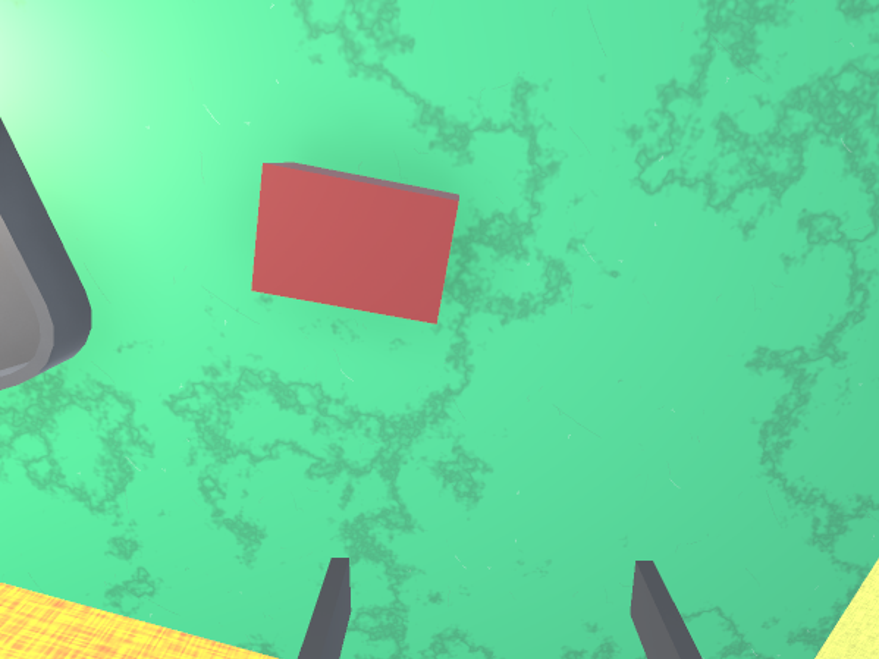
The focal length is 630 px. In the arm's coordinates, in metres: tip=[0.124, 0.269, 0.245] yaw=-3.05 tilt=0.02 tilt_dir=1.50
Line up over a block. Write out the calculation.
Block: pixel (352, 241)
Spot straight below the gripper: (477, 382)
Offset right in the image ≈ -0.052 m
Offset up in the image ≈ 0.073 m
Image right, in the arm's axes = (cos(yaw), sin(yaw)) = (cos(-3.05), sin(-3.05)) = (-0.996, -0.091)
Image up, in the arm's axes = (-sin(yaw), cos(yaw)) = (0.091, -0.996)
Move = offset right × image right + offset up × image up = -0.052 × (-0.996, -0.091) + 0.073 × (0.091, -0.996) = (0.058, -0.068) m
Target = tip + move = (0.124, 0.269) + (0.058, -0.068) = (0.182, 0.201) m
Length of the move = √(0.058² + (-0.068)²) = 0.089 m
Already lined up (within 0.02 m)? 0.089 ≥ 0.02, so no
